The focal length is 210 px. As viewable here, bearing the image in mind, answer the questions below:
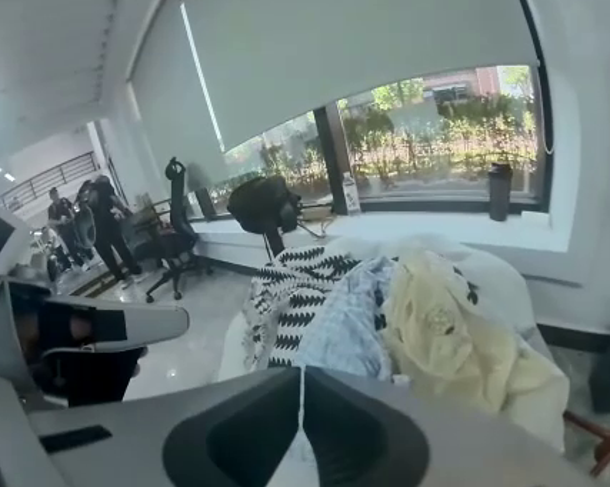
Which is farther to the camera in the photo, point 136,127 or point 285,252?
point 136,127

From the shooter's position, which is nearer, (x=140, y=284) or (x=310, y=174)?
(x=310, y=174)

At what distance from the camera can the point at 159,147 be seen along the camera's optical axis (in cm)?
212.0

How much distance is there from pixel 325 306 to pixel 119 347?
44.8cm

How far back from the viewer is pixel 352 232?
2.922 ft

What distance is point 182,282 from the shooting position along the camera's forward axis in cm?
185.2

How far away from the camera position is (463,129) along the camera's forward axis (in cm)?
69.5

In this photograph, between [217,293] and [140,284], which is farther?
[140,284]

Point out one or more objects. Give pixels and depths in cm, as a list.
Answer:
- cream garment (453,323): 28.7 cm

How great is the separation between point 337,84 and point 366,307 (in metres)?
0.88

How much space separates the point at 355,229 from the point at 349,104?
59.7 centimetres

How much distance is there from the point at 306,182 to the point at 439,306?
1147 mm

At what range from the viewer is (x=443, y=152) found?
2.581 feet

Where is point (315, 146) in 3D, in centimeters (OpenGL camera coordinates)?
(5.7, 55.0, -117.5)

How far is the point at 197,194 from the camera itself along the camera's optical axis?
82.15 inches

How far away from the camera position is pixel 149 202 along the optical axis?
97.50 inches

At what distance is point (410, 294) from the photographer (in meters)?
0.35

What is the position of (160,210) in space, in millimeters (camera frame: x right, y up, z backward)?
(-1527, 370, -2037)
